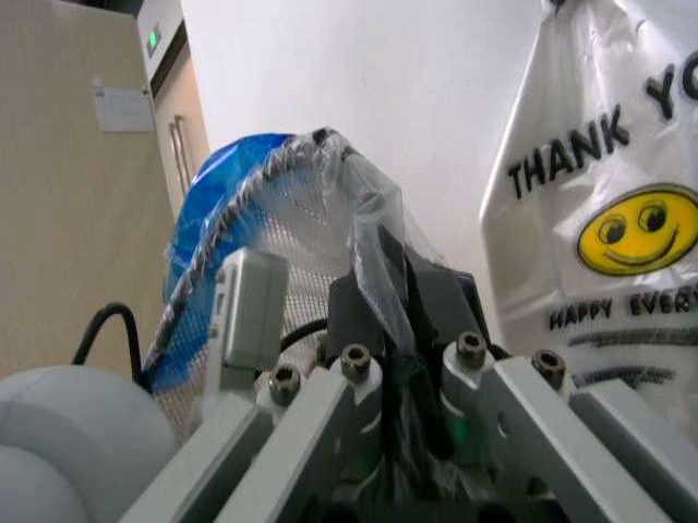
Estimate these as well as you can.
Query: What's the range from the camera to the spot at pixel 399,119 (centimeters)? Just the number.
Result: 54.5
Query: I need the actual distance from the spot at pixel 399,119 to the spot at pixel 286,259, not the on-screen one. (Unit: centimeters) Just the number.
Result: 42.4
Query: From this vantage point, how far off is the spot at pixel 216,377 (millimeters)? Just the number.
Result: 158
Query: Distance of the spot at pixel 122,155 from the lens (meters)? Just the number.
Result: 1.958
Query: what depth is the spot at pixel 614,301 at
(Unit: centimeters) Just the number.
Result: 37.5
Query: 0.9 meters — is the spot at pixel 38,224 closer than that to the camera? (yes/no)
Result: no
